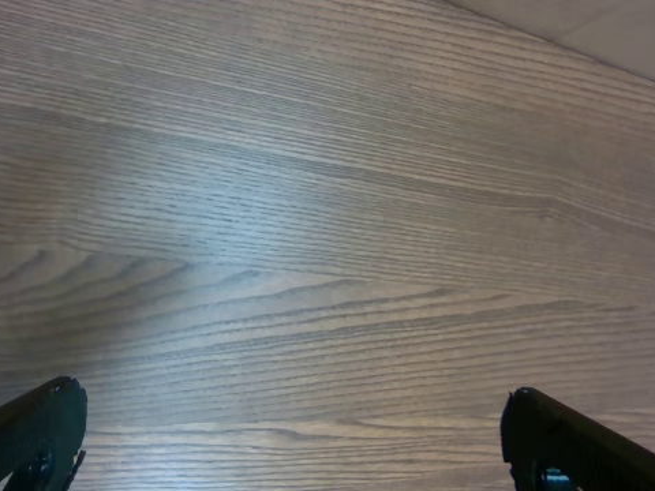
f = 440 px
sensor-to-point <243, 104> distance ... 330 mm
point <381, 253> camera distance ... 385 mm
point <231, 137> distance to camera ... 327 mm
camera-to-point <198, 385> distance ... 324 mm
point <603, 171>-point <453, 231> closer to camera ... point <453, 231>
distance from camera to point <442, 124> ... 407 mm
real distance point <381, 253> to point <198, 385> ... 183 mm
